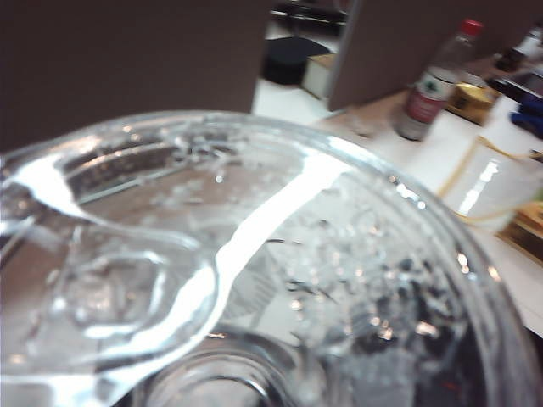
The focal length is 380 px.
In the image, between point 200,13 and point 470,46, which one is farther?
point 470,46

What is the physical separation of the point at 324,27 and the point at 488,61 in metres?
0.529

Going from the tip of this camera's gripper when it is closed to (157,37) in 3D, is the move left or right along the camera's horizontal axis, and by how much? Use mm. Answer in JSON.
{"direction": "left", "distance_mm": 118}

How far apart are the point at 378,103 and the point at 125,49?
657mm

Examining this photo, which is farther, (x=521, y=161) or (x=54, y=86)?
(x=521, y=161)

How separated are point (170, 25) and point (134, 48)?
0.148 feet

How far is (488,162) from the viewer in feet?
2.610

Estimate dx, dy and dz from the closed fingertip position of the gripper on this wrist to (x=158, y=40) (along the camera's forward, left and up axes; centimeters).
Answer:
(31.5, 11.8, 21.2)

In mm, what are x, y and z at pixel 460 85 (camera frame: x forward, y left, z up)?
(897, -420, 277)

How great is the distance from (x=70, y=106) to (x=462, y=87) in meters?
0.827

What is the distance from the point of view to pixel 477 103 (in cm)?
88.5

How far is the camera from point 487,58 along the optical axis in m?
1.214

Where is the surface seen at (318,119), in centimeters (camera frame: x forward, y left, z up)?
(80.7, -8.4, 17.9)

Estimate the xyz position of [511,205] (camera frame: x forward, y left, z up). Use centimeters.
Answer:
(69.0, -41.4, -0.2)

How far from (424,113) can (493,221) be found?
0.809ft

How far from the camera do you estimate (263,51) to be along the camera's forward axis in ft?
1.737

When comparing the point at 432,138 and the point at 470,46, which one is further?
the point at 432,138

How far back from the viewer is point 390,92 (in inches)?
36.47

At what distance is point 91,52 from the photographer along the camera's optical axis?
37.0 centimetres

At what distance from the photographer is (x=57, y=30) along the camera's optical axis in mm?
337

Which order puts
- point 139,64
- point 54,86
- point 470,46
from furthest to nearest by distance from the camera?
point 470,46 → point 139,64 → point 54,86

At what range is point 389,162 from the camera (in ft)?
2.451

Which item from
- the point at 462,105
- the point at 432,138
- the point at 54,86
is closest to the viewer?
the point at 54,86

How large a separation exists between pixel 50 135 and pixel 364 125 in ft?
1.950

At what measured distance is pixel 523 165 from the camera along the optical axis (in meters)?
0.807

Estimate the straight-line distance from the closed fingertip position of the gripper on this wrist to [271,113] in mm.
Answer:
729
